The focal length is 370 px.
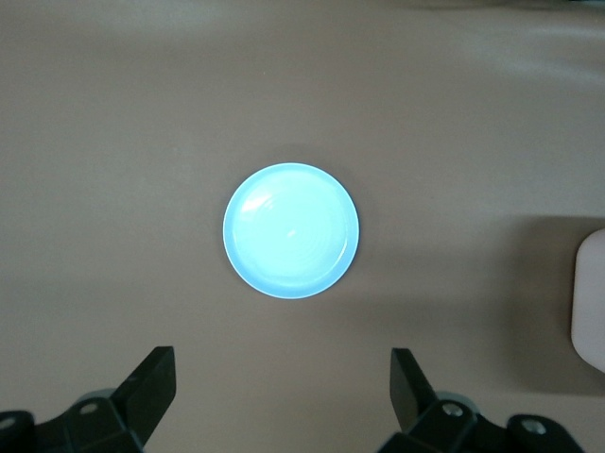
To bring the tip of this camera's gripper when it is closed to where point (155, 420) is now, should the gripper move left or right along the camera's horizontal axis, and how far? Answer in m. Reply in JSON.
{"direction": "left", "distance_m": 0.045}

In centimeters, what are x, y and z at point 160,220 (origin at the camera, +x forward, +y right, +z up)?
(51.7, -20.5, 1.4)

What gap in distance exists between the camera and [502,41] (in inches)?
20.22

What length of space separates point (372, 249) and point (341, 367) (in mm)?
175

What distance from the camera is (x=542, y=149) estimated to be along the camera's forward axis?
0.52m

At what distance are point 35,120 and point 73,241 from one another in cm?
17.8

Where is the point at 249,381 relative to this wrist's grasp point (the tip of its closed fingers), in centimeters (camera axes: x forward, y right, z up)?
(35.8, -7.0, -15.5)

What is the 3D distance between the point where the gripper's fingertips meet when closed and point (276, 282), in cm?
35.3

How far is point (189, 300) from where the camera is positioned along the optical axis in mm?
519

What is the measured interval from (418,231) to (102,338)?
47.5 centimetres

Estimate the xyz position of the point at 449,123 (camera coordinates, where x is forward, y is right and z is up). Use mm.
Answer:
(516, 204, 152)

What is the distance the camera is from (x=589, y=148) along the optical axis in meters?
0.52

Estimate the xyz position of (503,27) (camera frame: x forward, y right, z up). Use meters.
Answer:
(0.513, 0.280, 0.287)

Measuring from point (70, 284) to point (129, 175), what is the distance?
178 millimetres

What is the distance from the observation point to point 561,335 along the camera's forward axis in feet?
1.72

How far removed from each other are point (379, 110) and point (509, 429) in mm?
475

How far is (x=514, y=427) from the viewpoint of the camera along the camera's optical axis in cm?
9.6

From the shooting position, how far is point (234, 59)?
20.16 inches

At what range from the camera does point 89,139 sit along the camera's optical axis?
51.3 centimetres

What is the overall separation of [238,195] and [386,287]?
0.24 meters

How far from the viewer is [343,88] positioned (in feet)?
1.69

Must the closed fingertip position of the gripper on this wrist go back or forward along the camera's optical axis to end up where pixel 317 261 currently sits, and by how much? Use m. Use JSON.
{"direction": "forward", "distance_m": 0.351}
